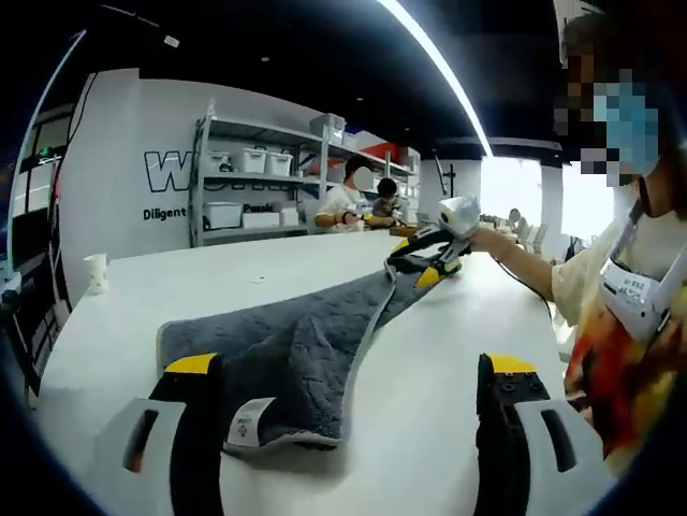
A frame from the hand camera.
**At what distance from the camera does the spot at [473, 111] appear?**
99.5in.

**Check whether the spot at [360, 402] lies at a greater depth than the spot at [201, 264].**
No.

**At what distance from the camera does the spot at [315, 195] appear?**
134.4in.

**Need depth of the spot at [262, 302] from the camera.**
14.8in.

